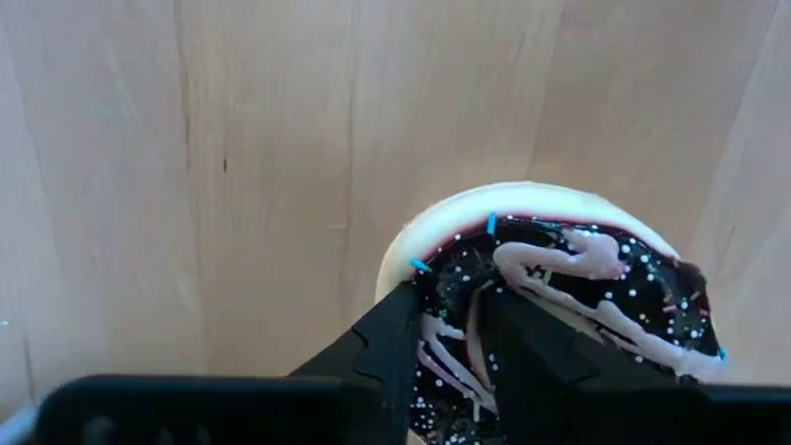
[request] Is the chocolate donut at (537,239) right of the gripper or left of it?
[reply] Right
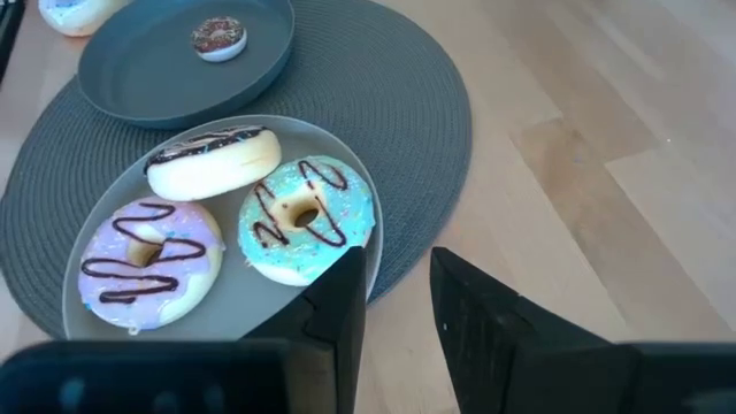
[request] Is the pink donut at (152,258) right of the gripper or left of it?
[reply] Left
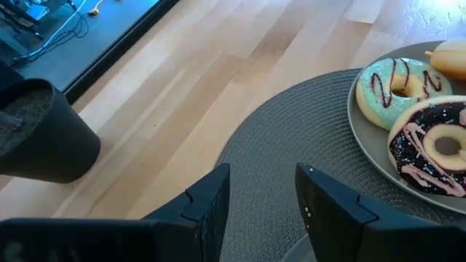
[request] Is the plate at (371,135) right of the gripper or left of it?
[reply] Right
